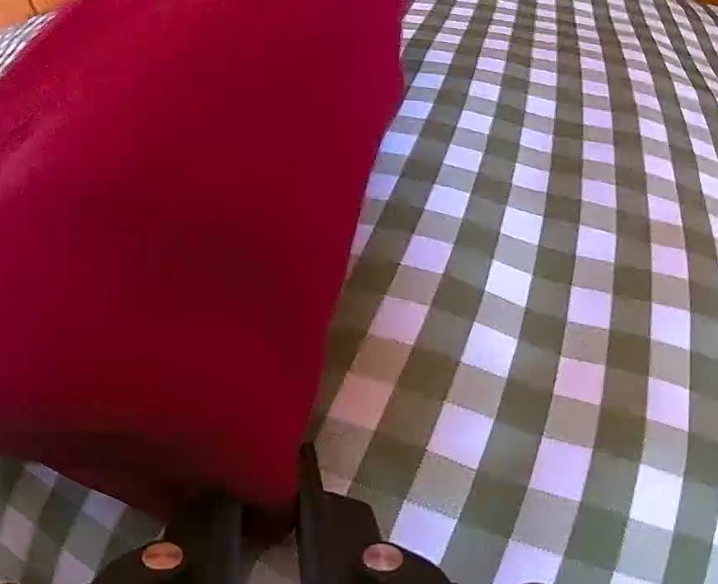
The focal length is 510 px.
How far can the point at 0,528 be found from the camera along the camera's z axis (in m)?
0.128

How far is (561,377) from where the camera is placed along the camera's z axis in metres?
0.146

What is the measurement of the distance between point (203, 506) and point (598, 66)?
310 millimetres

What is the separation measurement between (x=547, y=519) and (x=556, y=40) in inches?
11.32

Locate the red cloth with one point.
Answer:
[142, 198]

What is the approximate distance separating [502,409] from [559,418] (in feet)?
0.059

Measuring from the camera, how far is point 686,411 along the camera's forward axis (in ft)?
0.443

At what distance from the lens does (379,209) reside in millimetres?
195

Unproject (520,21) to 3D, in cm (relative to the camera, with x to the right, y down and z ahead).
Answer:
(12.0, -18.7, 30.6)

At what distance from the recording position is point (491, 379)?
0.483 ft

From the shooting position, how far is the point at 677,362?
14.6 centimetres

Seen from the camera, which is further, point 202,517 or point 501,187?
point 501,187

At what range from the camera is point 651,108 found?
0.235 meters

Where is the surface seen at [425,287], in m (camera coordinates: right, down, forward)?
(0.022, -0.002, 0.170)

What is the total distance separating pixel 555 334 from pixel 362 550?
105 millimetres

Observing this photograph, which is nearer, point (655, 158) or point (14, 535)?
point (14, 535)

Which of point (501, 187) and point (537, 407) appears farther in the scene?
point (501, 187)

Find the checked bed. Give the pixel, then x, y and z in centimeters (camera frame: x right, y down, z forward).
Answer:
(636, 281), at (10.2, -0.6, 16.6)

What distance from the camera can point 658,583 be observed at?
105 mm
